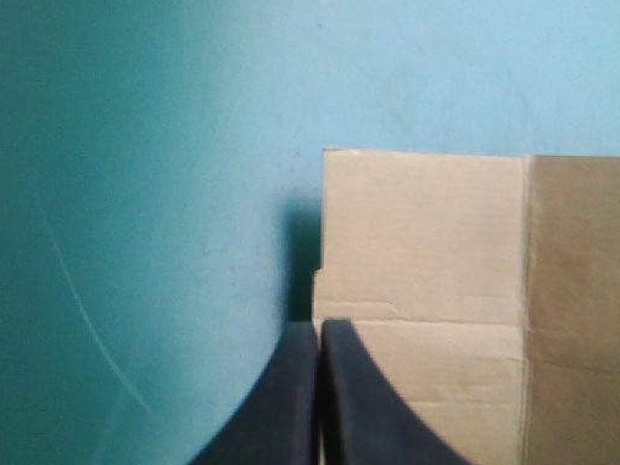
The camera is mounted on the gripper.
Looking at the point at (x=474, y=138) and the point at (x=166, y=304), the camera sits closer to the point at (x=166, y=304).
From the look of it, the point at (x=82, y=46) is 31.3 centimetres from the camera.
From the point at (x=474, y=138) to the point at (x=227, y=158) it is 15.4 centimetres.
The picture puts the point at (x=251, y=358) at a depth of 30.8 centimetres.
